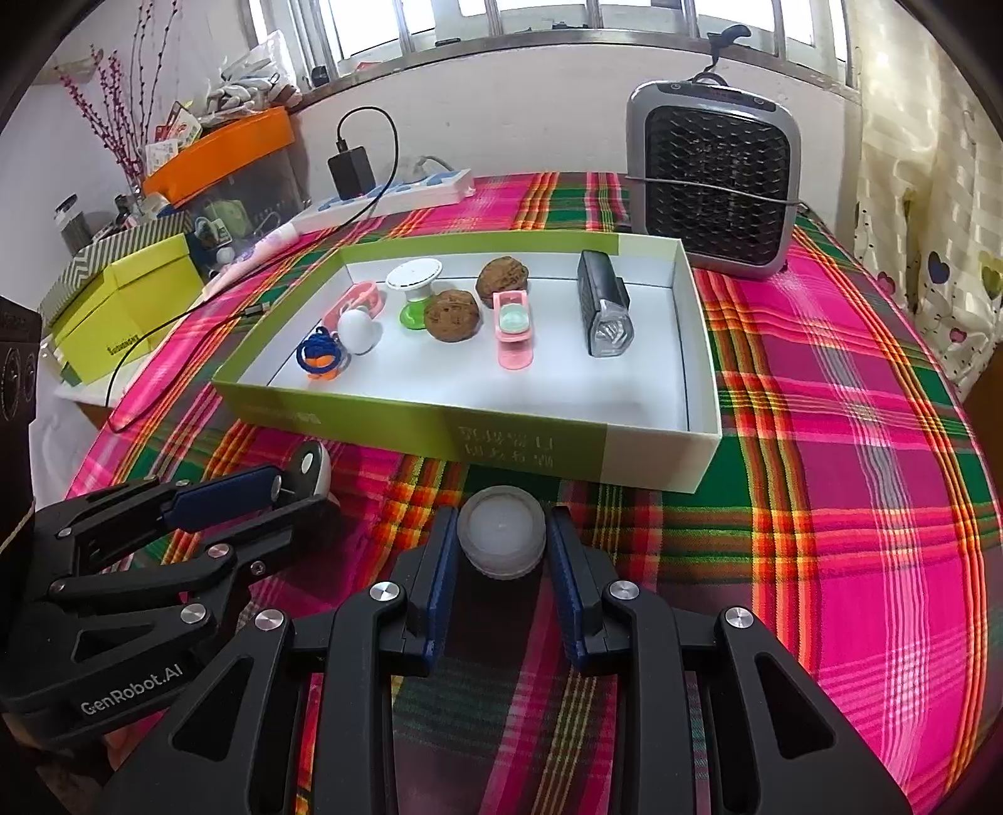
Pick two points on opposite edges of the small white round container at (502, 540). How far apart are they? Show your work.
True span ≈ 3.0 cm
Edge pixels: (501, 485), (501, 580)
Apparent span = 580 - 485 = 95 px
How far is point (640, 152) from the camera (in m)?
0.185
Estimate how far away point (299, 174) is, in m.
0.536
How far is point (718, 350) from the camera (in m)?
0.179
